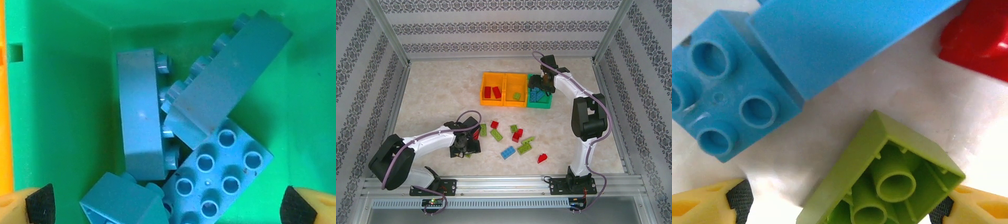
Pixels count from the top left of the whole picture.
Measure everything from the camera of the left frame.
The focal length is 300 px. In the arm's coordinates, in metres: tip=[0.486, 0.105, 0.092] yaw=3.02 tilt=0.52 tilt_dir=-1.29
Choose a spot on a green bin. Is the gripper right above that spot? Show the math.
Green bin: pixel (59, 58)
Spot straight below the gripper: (191, 163)
Offset right in the picture ≈ -0.048 m
Offset up in the picture ≈ 0.050 m
Picture right, in the arm's axes = (cos(yaw), sin(yaw)) = (cos(3.02), sin(3.02)) = (-0.993, 0.121)
Picture up, in the arm's axes = (-sin(yaw), cos(yaw)) = (-0.121, -0.993)
Move = offset right · picture right + offset up · picture up = -0.048 · (-0.993, 0.121) + 0.050 · (-0.121, -0.993) = (0.042, -0.055) m
New position = tip + move = (0.486, 0.105) + (0.042, -0.055) = (0.528, 0.050) m
Distance to move = √(0.042² + (-0.055)²) = 0.069 m
Lined up (within 0.02 m)? 0.069 ≥ 0.02, so no
